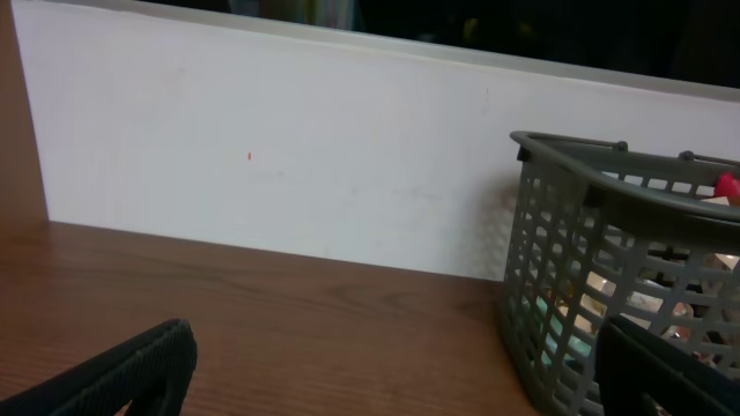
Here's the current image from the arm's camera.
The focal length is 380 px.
Let me know the depth of the white wall @ (289, 150).
=> about 617 millimetres
Under 300 millimetres from the camera, pixel (309, 87)? Write 1 for yes and 0 for no.
=> 0
whether pixel (19, 94) is farther from the viewer than pixel (596, 195)
Write 1 for yes and 0 for no.
=> 1
How far is the white wall @ (289, 150) away from pixel (27, 47)?
=> about 430 millimetres
